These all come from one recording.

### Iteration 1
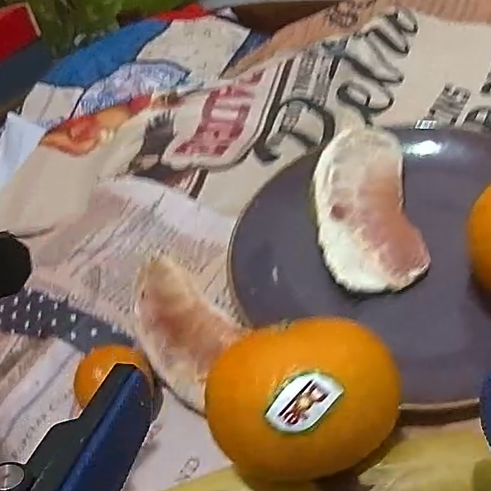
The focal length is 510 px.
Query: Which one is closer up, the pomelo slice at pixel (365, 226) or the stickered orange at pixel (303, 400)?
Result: The stickered orange

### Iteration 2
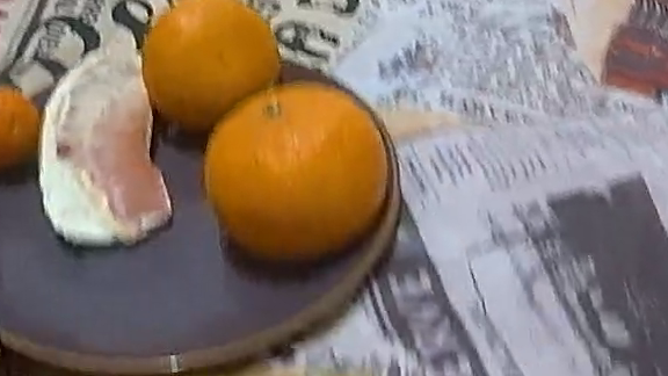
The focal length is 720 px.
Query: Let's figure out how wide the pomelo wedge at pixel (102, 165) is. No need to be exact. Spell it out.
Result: Fifty-two millimetres
